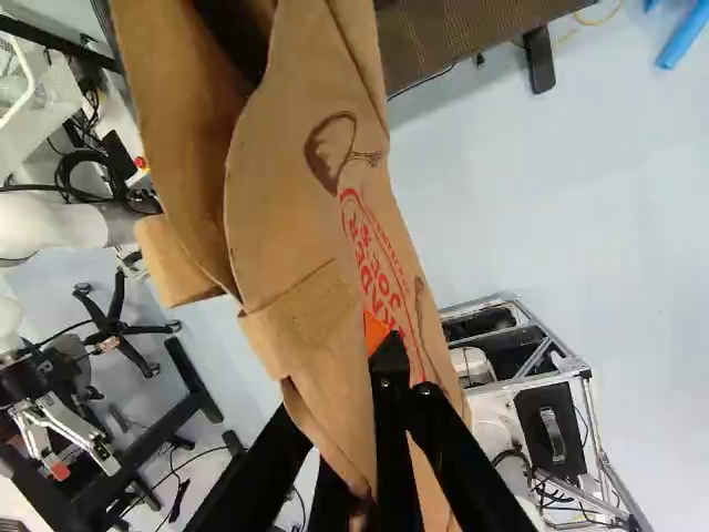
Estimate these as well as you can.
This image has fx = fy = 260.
**Question:** What distance is the spot at pixel (504,224) from the camera at?
Options: 69 cm | 107 cm | 166 cm | 257 cm
**Answer:** 107 cm

**Question:** I'm trying to figure out if the spot at pixel (500,453) or the spot at pixel (622,137) is closer to the camera. Which?
Options: the spot at pixel (622,137) | the spot at pixel (500,453)
**Answer:** the spot at pixel (500,453)

**Question:** does the spot at pixel (502,382) exceed 40 cm in distance from the camera
Options: Yes | No
**Answer:** Yes

**Question:** Guess how far the spot at pixel (129,324) is from the lens.
Options: 61 cm | 256 cm | 158 cm | 98 cm
**Answer:** 158 cm

